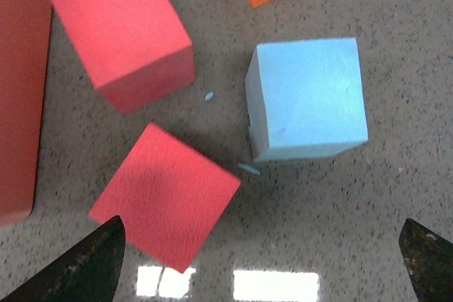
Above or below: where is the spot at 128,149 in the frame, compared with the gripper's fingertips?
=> Above.
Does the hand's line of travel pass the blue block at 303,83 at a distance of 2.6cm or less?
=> No.
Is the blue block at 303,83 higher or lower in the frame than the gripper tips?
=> Higher.
